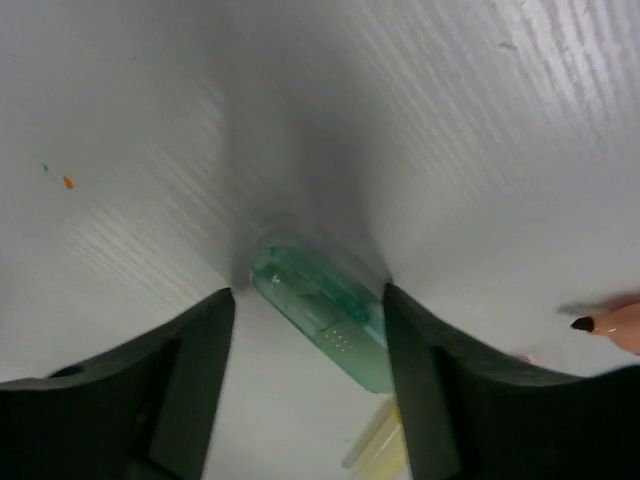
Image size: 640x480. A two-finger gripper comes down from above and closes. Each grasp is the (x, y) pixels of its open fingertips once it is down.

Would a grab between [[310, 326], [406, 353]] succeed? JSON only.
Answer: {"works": false, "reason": "finger_hits_object"}

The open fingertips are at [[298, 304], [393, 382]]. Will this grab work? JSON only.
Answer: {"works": false, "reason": "finger_hits_object"}

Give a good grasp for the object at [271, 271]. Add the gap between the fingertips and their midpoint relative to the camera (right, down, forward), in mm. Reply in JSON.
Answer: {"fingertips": [[314, 353], [408, 325]], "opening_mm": 43, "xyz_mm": [15, 40, 163]}

